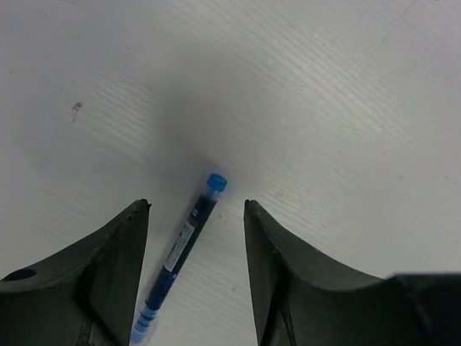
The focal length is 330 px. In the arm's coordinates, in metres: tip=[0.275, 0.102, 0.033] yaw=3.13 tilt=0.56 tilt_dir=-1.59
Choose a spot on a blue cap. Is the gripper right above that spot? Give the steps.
Blue cap: pixel (216, 182)
Going straight down, the gripper lands at: (201, 188)
Error right in the image ≈ 0.008 m
Error up in the image ≈ 0.004 m
Image right, in the arm's axes = (cos(yaw), sin(yaw)) = (cos(3.13), sin(3.13)) = (-1.000, 0.012)
Image up, in the arm's axes = (-sin(yaw), cos(yaw)) = (-0.012, -1.000)
Move = error right × image right + error up × image up = 0.008 × (-1.000, 0.012) + 0.004 × (-0.012, -1.000) = (-0.008, -0.004) m
Target = tip + move = (0.275, 0.102) + (-0.008, -0.004) = (0.267, 0.098) m
Length of the move = √((-0.008)² + (-0.004)²) = 0.009 m
Lined up (within 0.02 m)? 0.009 < 0.02, so yes
